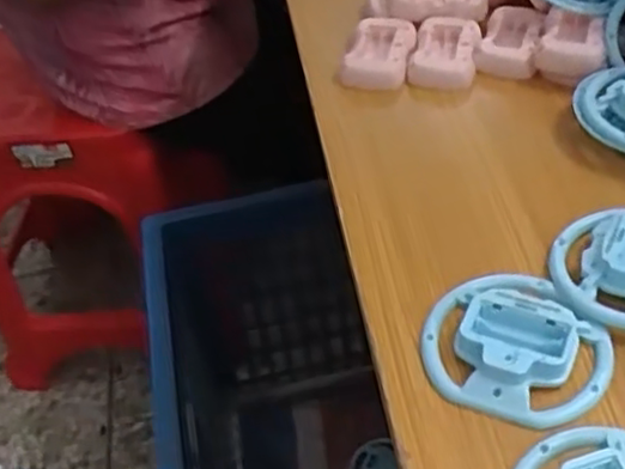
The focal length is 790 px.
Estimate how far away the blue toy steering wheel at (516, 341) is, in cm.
44.5
